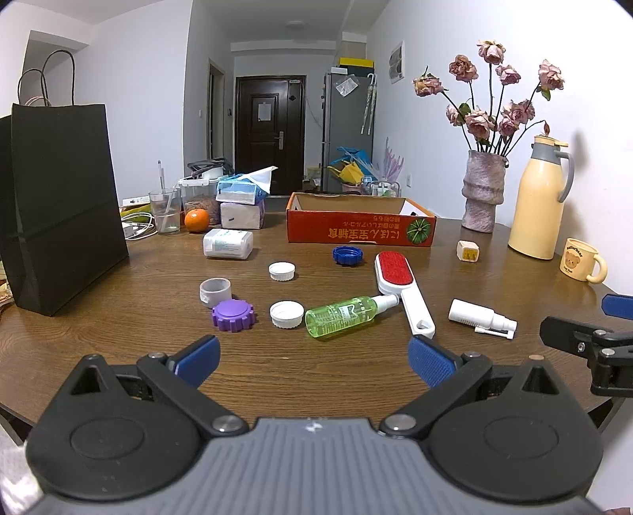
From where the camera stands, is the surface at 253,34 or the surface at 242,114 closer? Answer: the surface at 253,34
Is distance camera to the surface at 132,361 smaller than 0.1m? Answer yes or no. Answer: no
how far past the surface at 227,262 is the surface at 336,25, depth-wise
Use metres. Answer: around 2.615m
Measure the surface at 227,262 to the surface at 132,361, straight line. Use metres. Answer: around 0.284m
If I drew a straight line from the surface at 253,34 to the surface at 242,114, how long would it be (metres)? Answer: around 1.423m
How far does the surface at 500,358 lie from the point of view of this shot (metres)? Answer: around 0.288m
